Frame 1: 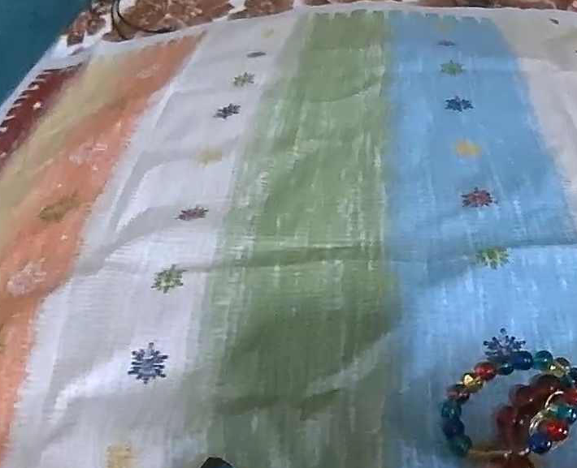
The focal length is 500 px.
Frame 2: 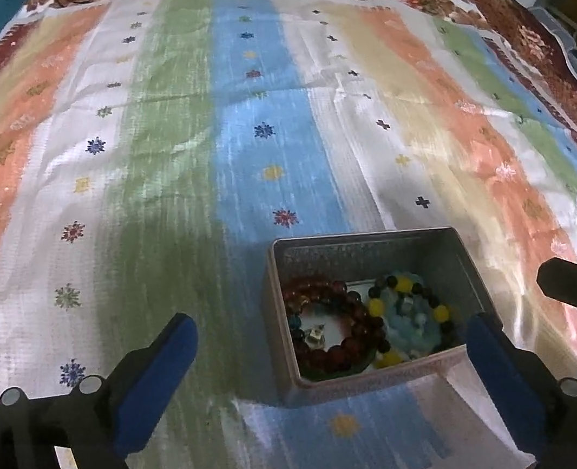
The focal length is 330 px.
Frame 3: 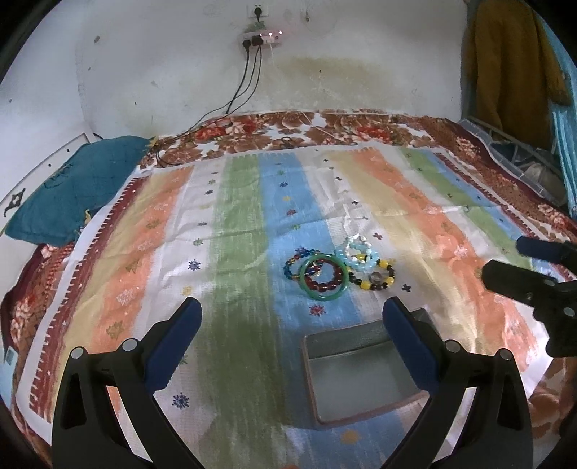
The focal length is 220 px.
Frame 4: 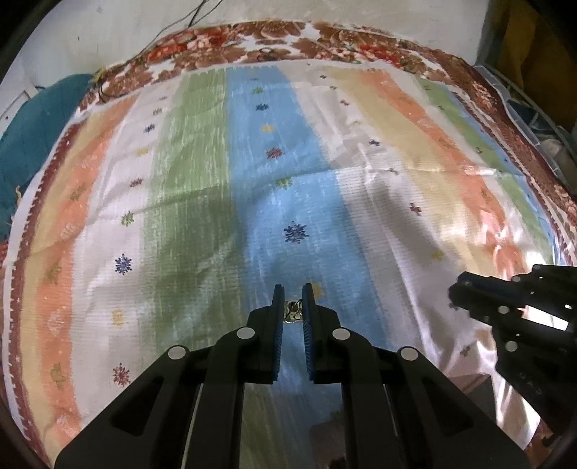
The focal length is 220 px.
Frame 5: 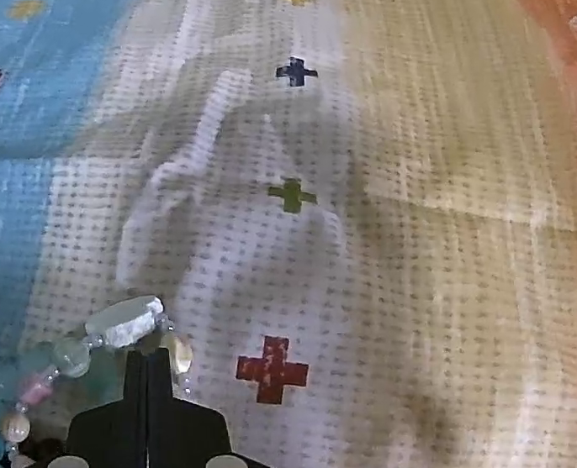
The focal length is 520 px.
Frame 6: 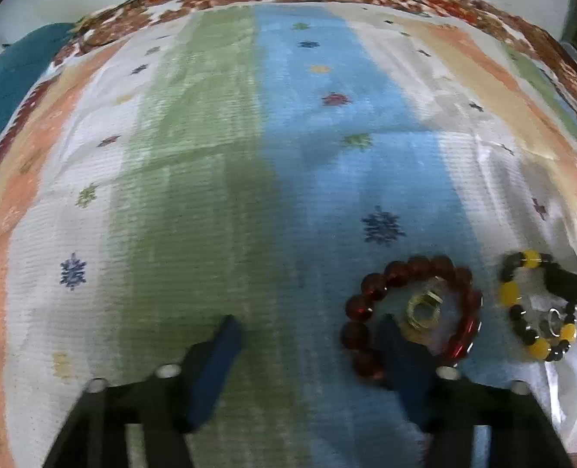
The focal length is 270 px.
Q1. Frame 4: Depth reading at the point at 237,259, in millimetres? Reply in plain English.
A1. The z-distance from the camera to the point at 237,259 is 199 millimetres.

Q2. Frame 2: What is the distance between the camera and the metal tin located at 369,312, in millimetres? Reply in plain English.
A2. Seen from the camera, the metal tin located at 369,312 lies at a depth of 237 millimetres.

